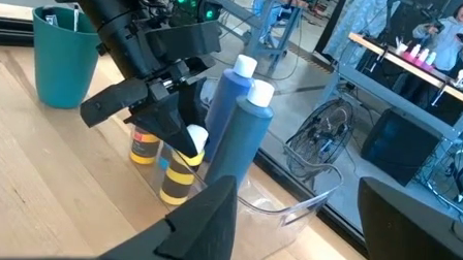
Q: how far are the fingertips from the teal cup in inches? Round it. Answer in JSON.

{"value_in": 17}

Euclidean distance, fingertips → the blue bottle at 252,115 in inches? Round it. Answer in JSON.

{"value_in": 11}

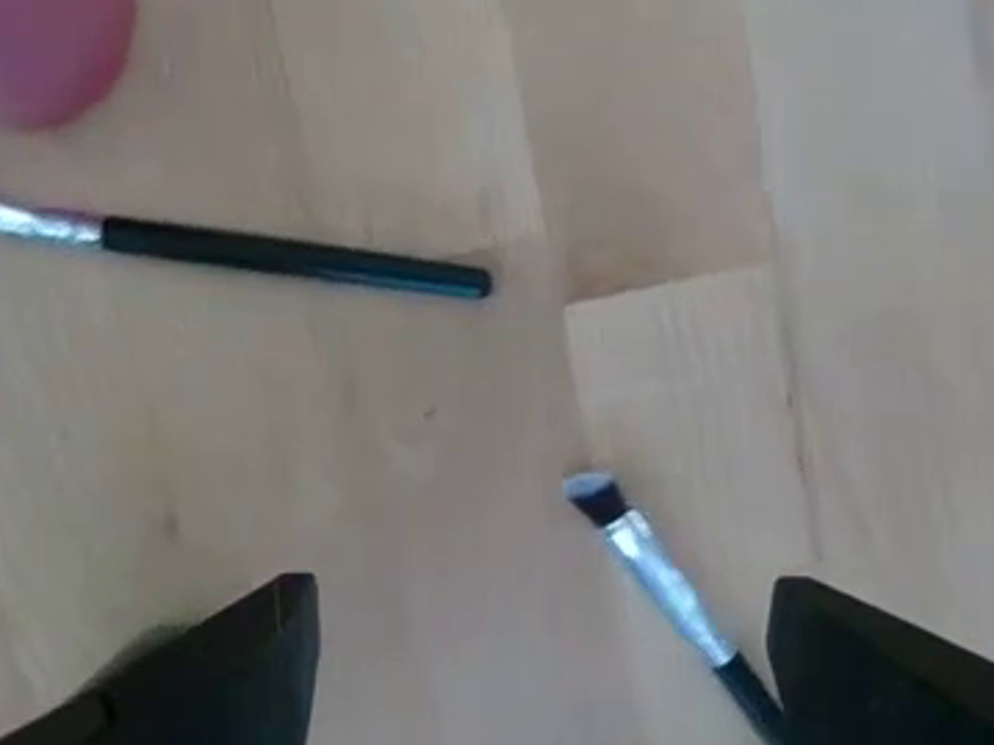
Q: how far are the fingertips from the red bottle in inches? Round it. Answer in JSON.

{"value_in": 5}

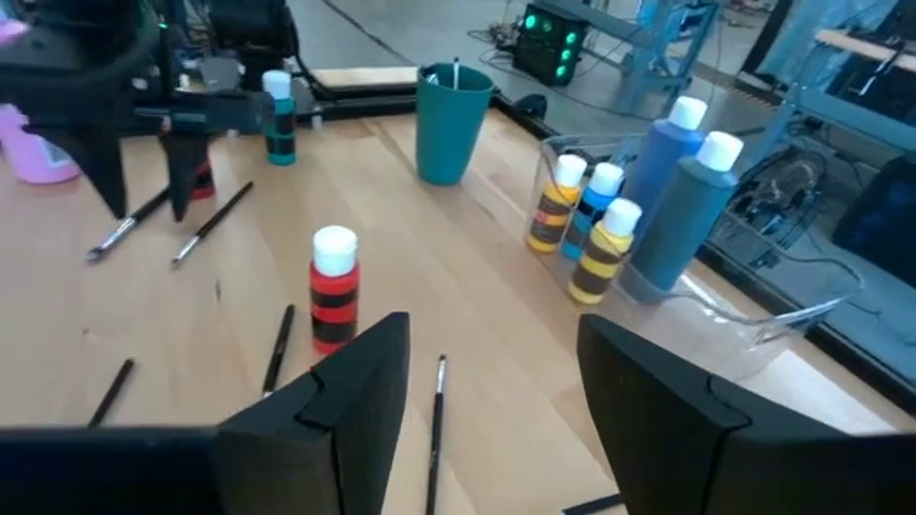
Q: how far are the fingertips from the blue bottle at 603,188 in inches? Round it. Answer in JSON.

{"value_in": 14}

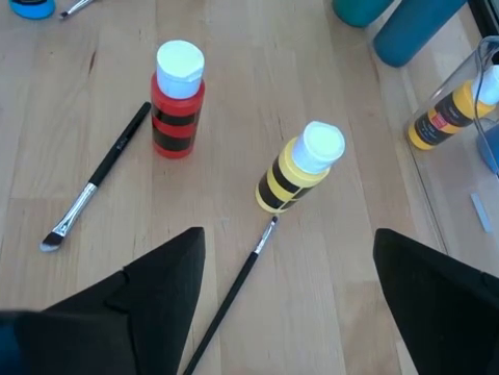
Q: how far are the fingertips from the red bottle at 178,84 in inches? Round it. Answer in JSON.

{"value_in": 5}

